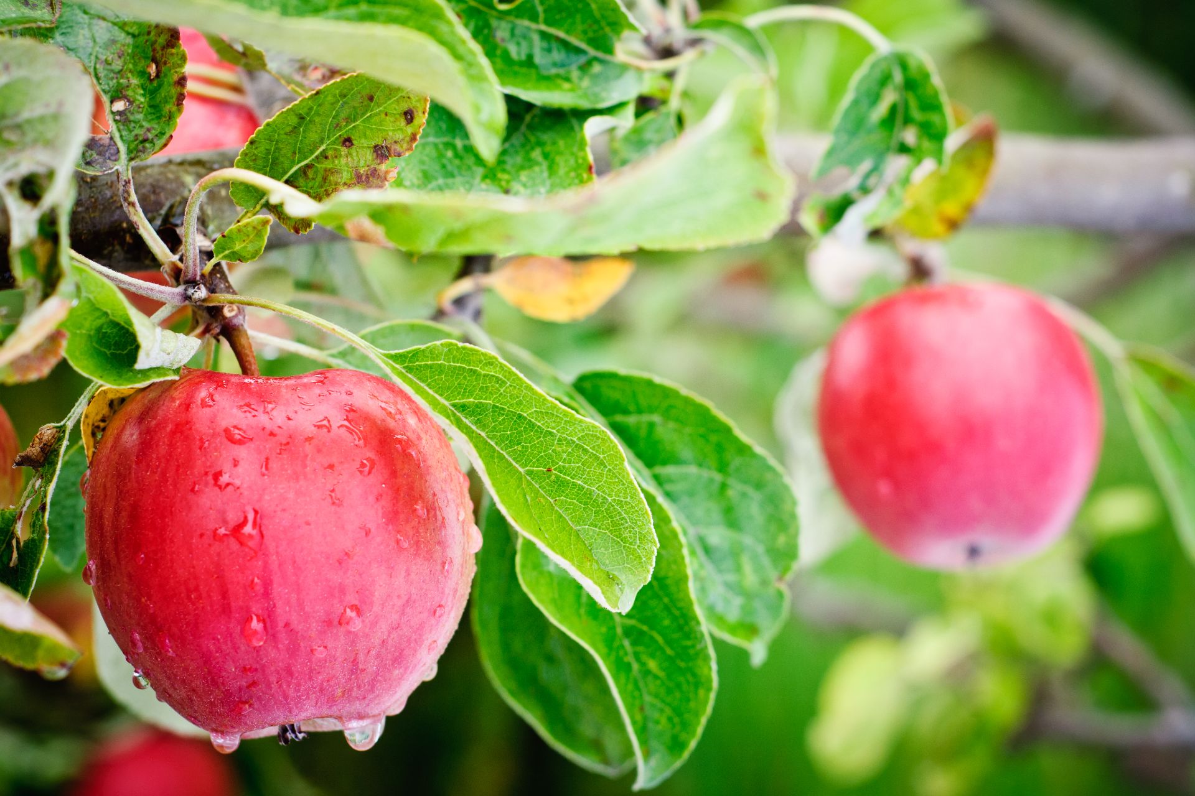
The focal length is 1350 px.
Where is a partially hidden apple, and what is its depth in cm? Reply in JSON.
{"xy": [277, 549], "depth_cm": 25.5}
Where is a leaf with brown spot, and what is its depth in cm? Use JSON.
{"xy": [333, 141], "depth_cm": 27.2}
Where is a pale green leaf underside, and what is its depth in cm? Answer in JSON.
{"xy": [618, 203], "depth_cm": 21.4}
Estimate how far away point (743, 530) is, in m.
0.347
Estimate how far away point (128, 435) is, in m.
0.265
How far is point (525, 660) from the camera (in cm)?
34.4
